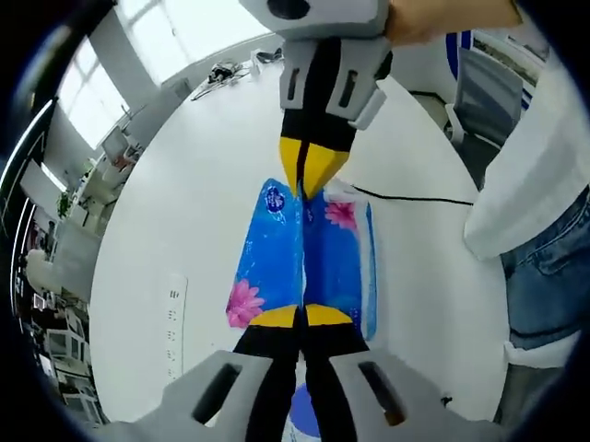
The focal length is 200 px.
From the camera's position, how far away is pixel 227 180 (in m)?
0.400

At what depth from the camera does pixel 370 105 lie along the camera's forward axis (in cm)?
9.8

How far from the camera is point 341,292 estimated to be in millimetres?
131

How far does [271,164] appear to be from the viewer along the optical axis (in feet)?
1.288

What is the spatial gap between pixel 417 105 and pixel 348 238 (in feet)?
1.691

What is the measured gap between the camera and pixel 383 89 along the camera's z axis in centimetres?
47.8

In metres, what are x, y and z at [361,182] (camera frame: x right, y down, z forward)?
(0.104, -0.062, 0.322)

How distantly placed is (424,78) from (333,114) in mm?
2525

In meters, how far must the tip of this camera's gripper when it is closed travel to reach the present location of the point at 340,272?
0.036

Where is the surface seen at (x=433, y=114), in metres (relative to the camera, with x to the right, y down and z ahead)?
(1.382, -1.087, 1.466)

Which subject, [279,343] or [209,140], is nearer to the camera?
[279,343]

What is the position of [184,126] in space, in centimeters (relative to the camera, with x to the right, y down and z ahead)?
(-50.8, -40.0, 66.5)

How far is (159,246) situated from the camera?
0.358 metres

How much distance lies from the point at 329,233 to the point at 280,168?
262 mm

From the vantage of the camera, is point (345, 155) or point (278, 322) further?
point (345, 155)

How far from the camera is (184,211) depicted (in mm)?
389

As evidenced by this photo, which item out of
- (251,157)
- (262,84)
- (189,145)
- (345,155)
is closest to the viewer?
(345,155)

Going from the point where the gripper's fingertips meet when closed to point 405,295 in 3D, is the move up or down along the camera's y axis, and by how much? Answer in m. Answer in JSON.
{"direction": "down", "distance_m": 0.053}

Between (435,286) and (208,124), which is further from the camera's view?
(208,124)

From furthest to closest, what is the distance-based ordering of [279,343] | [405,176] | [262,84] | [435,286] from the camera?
[262,84] → [405,176] → [435,286] → [279,343]

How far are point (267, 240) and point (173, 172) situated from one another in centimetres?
52.2

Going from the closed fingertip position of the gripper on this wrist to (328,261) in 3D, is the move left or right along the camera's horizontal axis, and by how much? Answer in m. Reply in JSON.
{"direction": "right", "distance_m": 0.022}

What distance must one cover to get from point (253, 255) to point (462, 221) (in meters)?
0.322

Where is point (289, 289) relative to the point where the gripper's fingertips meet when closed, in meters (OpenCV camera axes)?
(-0.005, -0.002, 0.001)

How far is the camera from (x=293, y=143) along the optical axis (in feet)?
0.445

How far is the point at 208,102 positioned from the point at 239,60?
3.982 ft

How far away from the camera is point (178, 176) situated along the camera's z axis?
0.470 meters
